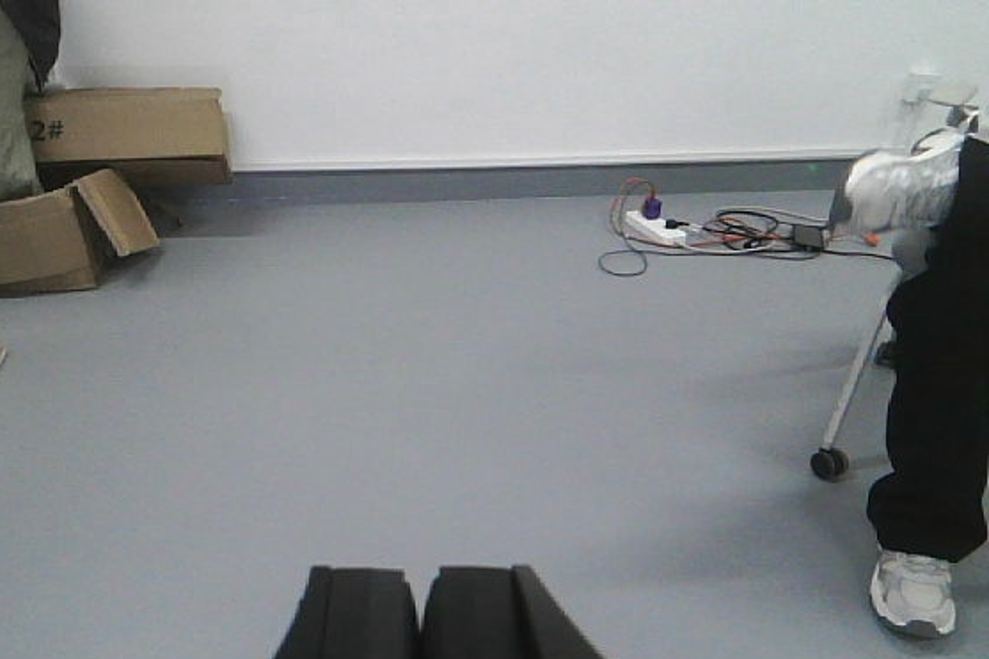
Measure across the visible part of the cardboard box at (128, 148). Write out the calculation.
Real size ≈ 24.8 cm
Edge pixels: (128, 89), (128, 182)
Size in the image = 182 - 89 = 93 px
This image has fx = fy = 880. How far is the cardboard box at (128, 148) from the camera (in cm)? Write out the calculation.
Distance from the camera = focal length · real size / size in the image = 880 · 24.8 / 93 = 234.7 cm
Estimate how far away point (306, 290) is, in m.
2.26
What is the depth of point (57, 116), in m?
2.29
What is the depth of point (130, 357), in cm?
195.9
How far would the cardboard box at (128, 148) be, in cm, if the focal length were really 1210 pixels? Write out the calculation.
Distance from the camera = focal length · real size / size in the image = 1210 · 24.8 / 93 = 322.7 cm
